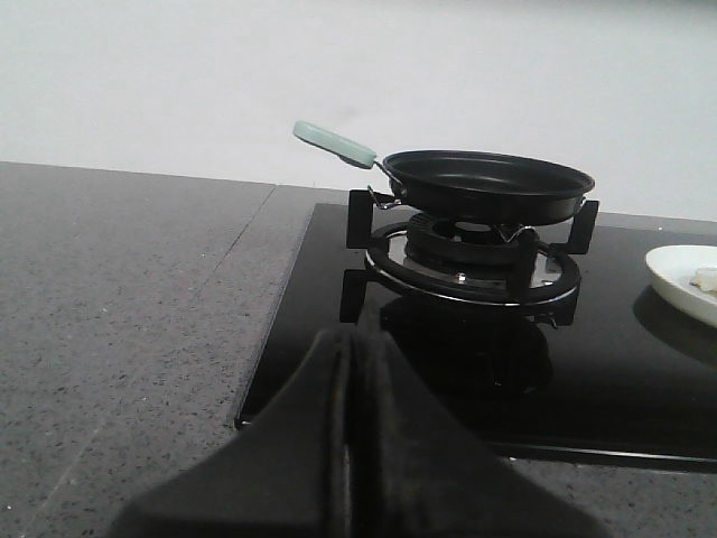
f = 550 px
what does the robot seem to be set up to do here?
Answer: it looks like a cooking task, maybe moving food between the pan and the plate, though nothing is being held clearly yet.
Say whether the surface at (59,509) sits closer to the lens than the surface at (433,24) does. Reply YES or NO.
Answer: YES
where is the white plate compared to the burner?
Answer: the white plate is to the right of the burner, on the black stove surface.
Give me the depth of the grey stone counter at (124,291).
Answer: roughly 38.5 cm
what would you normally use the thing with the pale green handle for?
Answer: it's a pan, normally used for frying or cooking food on a stove.
